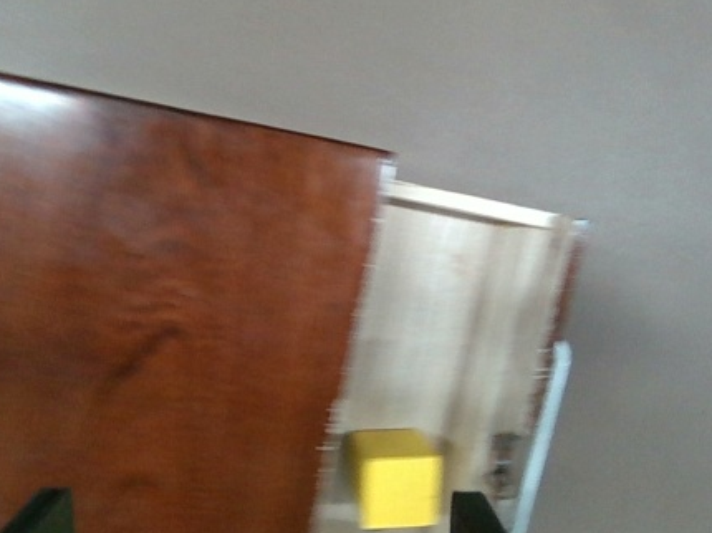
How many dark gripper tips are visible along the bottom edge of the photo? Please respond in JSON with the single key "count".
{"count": 2}
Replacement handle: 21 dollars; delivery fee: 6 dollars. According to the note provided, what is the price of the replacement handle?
21 dollars
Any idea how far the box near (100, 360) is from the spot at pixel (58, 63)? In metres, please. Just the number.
0.293
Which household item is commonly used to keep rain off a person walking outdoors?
An umbrella
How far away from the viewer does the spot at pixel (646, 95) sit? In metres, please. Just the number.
0.599
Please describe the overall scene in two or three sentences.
A tilted and slightly blurred view looks down on a piece of reddish-brown wooden furniture with a drawer pulled open. The pale interior of the drawer holds a yellow block, and a light-coloured handle is visible on the drawer front. A plain grey surface fills the background, and dark gripper tips appear at the bottom edge.
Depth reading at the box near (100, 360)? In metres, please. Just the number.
0.336
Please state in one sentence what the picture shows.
The picture shows an open wooden drawer with a yellow block inside it, beside a glossy reddish-brown wooden surface.
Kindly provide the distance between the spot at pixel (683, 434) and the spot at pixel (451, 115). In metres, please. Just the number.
0.389
